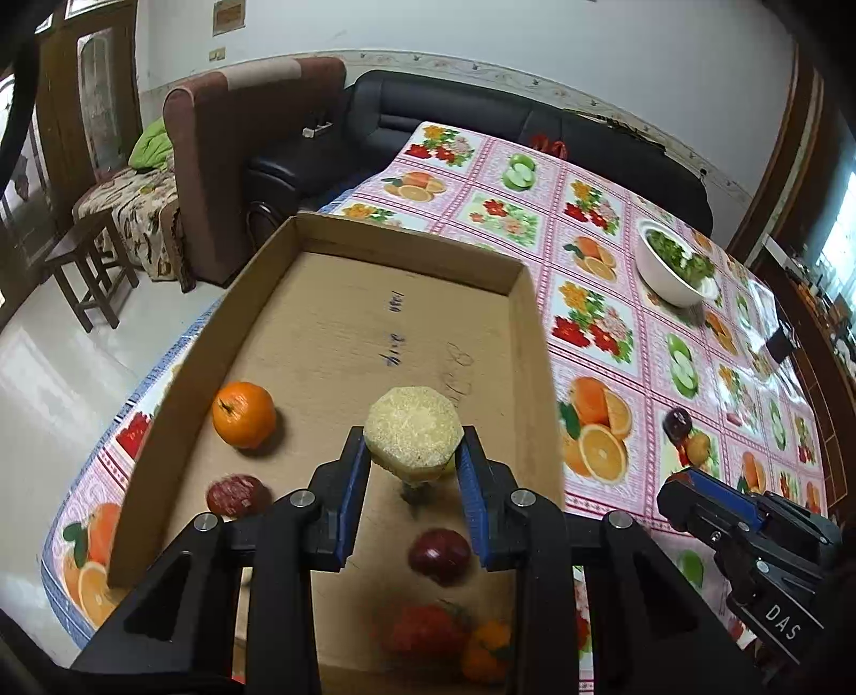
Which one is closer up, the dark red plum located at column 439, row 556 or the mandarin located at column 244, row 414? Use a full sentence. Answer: Between the dark red plum located at column 439, row 556 and the mandarin located at column 244, row 414, the one closer to the camera is the dark red plum.
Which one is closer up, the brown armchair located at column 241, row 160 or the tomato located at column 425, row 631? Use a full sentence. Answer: Between the brown armchair located at column 241, row 160 and the tomato located at column 425, row 631, the one closer to the camera is the tomato.
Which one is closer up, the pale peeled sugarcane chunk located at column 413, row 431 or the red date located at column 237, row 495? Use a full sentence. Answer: Between the pale peeled sugarcane chunk located at column 413, row 431 and the red date located at column 237, row 495, the one closer to the camera is the pale peeled sugarcane chunk.
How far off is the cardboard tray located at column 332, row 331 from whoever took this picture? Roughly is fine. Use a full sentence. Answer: In camera coordinates, the cardboard tray located at column 332, row 331 has a depth of 22 centimeters.
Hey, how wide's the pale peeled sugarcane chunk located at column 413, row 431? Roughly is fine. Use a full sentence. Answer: The real-world width of the pale peeled sugarcane chunk located at column 413, row 431 is close to 3 centimeters.
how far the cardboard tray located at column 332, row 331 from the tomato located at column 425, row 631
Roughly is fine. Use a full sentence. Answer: Going straight from the cardboard tray located at column 332, row 331 to the tomato located at column 425, row 631 covers 19 centimeters.
